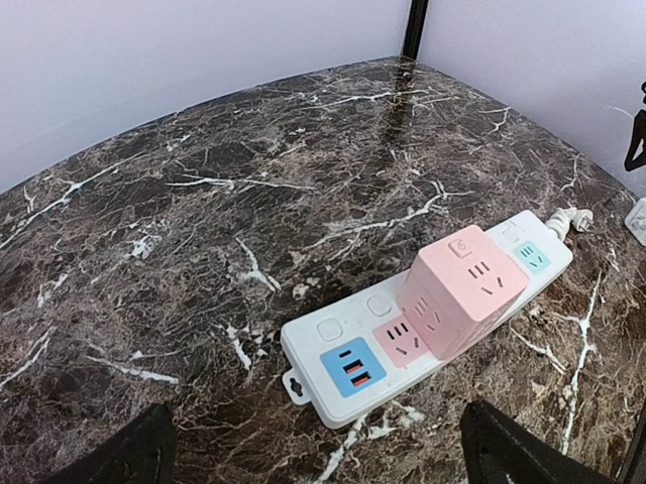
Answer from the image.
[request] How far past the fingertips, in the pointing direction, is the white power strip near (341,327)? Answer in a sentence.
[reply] Ignoring sideways offset, the white power strip near (341,327) is ahead of the fingertips along the gripper's pointing direction by 12.8 cm.
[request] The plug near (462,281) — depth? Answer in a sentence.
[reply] The z-distance from the camera to the plug near (462,281) is 19.3 cm.
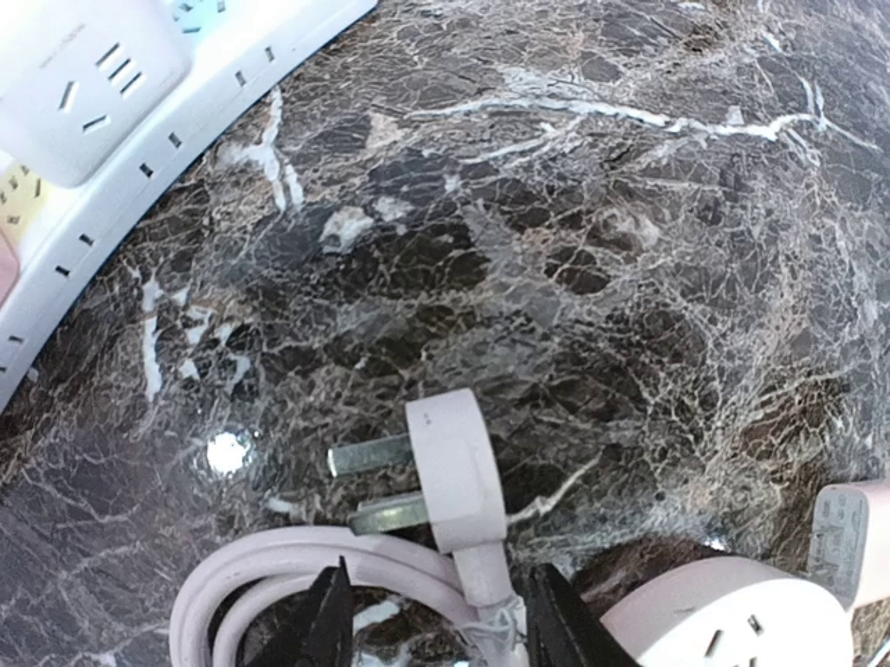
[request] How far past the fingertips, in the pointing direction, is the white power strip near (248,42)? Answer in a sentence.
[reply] Ignoring sideways offset, the white power strip near (248,42) is ahead of the fingertips along the gripper's pointing direction by 8.6 cm.
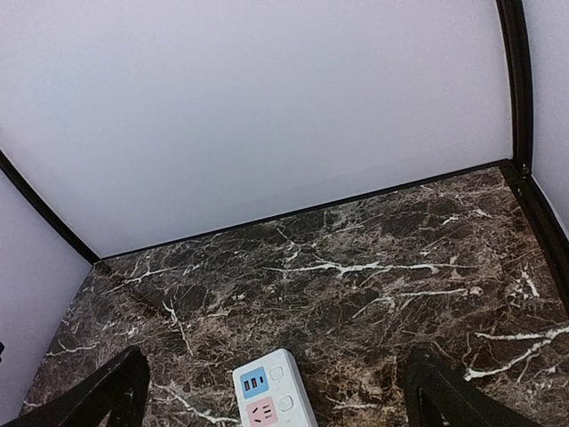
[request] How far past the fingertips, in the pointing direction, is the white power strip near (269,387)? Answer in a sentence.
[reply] Ignoring sideways offset, the white power strip near (269,387) is ahead of the fingertips along the gripper's pointing direction by 13.4 cm.
